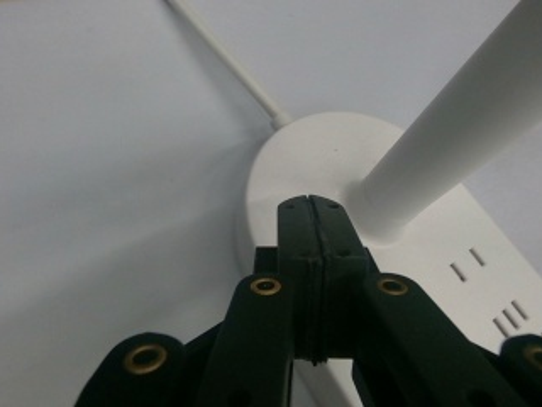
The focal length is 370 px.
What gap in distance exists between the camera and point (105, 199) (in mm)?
153

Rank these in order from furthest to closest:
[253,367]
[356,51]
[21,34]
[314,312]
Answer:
1. [356,51]
2. [21,34]
3. [314,312]
4. [253,367]

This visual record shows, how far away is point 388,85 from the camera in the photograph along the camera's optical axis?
0.732 ft

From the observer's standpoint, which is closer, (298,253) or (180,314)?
(298,253)

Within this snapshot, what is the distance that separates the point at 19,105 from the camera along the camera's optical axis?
6.43 inches

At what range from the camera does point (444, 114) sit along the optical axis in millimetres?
90

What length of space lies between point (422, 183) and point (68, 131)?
0.148m

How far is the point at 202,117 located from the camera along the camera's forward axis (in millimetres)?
182

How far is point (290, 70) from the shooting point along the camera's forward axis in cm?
21.0

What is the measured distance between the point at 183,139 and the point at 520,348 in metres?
0.151

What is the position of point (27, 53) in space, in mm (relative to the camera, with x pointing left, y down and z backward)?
(116, -72, -176)

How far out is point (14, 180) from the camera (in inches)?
5.86

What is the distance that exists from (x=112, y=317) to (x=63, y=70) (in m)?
0.121

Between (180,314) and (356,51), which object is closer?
(180,314)

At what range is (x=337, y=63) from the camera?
22.2 centimetres

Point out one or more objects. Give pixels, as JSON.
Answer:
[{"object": "thin white cord", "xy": [224, 58]}]

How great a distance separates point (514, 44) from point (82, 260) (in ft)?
0.488

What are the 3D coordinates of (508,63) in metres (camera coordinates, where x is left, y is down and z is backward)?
(-0.048, -0.028, -0.073)
